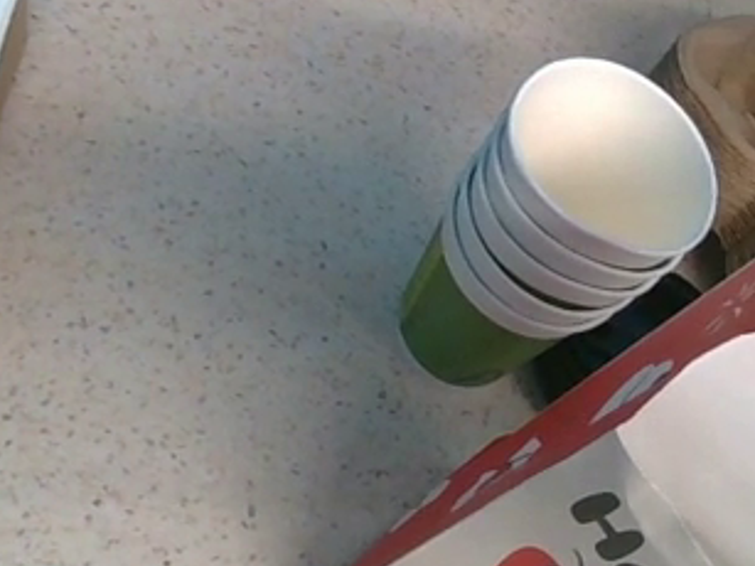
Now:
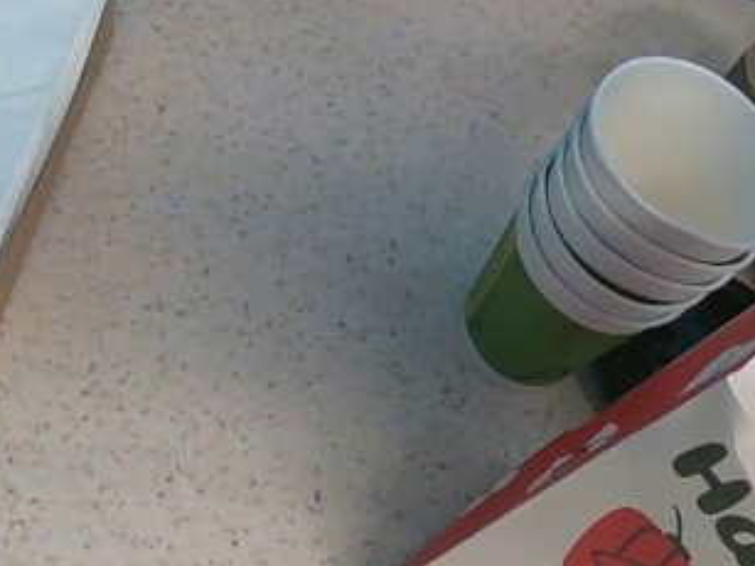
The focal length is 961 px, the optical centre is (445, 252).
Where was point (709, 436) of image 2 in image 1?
[603, 486]
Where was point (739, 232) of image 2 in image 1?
[660, 239]
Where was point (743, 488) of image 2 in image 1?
[637, 538]
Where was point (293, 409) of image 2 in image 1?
[224, 423]
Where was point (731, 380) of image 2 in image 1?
[622, 430]
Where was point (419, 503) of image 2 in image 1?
[355, 512]
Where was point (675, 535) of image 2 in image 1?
out of view
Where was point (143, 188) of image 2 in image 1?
[63, 200]
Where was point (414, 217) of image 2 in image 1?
[346, 218]
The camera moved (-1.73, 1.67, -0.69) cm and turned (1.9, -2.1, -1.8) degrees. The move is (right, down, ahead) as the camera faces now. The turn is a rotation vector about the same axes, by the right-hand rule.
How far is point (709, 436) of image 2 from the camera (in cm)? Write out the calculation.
In image 1: (603, 486)
Lens distortion: small
Corrected for the turn = (603, 486) rotated by (-1.9, 2.1, 1.8) degrees = (633, 527)
Parallax in y = 527 − 436 = 91 px
Pixels from centre = 527 − 252 = 275 px
Depth = (focal length × move down − pixels from centre × move ahead) ÷ parallax = (961 × 1.67 − 275 × (-0.69)) ÷ 91 = (1604.87 − (-189.75)) ÷ 91 = 1794.62 ÷ 91 = 19.7 cm
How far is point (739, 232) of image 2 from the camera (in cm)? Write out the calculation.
In image 1: (660, 239)
Lens distortion: small
Corrected for the turn = (660, 239) rotated by (-1.9, 2.1, 1.8) degrees = (697, 278)
Parallax in y = 278 − 232 = 46 px
Pixels from centre = 278 − 252 = 26 px
Depth = (focal length × move down − pixels from centre × move ahead) ÷ parallax = (961 × 1.67 − 26 × (-0.69)) ÷ 46 = (1604.87 − (-17.94)) ÷ 46 = 1622.81 ÷ 46 = 35.3 cm
